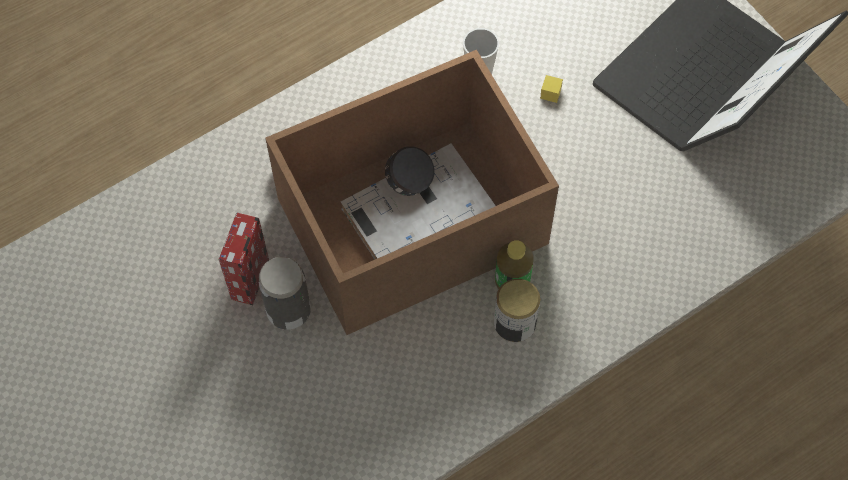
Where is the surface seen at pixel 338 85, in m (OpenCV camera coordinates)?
(-0.163, -0.294, 2.657)

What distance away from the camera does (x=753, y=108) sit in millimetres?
2408

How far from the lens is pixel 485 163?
8.457 feet

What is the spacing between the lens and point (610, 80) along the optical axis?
2.65 metres

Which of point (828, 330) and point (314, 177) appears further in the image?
point (828, 330)

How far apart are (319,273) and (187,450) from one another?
0.38 metres

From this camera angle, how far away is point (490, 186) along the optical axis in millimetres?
2556

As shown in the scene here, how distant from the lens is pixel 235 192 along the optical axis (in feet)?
8.39

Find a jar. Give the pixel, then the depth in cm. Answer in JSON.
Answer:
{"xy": [284, 293], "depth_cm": 230.8}

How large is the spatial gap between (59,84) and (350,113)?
130.7 cm

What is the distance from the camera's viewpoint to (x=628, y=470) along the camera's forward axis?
2995 mm

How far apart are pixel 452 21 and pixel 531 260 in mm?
583

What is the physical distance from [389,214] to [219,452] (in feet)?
1.69

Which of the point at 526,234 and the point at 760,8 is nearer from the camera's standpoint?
the point at 526,234

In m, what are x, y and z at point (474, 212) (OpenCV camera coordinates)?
(0.090, -0.049, 2.501)

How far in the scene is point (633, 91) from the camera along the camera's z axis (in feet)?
8.64

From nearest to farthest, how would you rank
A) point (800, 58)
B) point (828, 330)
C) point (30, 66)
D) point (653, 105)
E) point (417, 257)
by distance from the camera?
point (417, 257) → point (800, 58) → point (653, 105) → point (828, 330) → point (30, 66)

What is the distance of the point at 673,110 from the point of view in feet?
8.58
